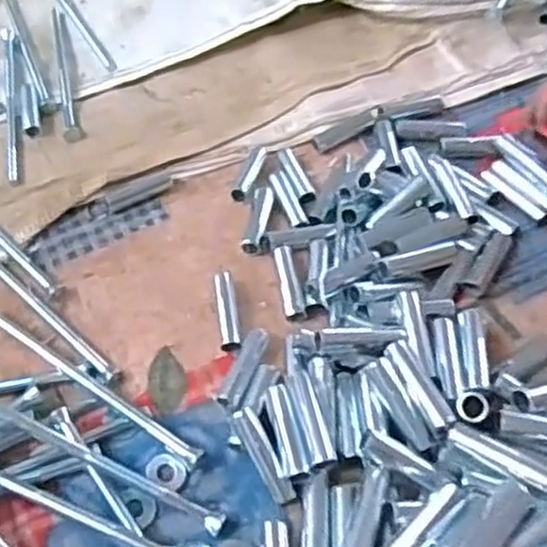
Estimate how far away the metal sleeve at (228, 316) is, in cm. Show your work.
Endpoints: (222, 270), (233, 351)
Real span ≈ 4.3 cm
Span in the image = √((233 − 222)² + (351 − 270)²) = 82 px
Focal length ≈ 740 px
Depth = focal length × real span / span in the image = 740 × 4.3 / 82 = 38.8 cm
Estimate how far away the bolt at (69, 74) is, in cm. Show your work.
Endpoints: (60, 11), (73, 141)
Real span ≈ 9.3 cm
Span in the image = √((73 − 60)² + (141 − 11)²) = 131 px
Depth = focal length × real span / span in the image = 740 × 9.3 / 131 = 52.5 cm
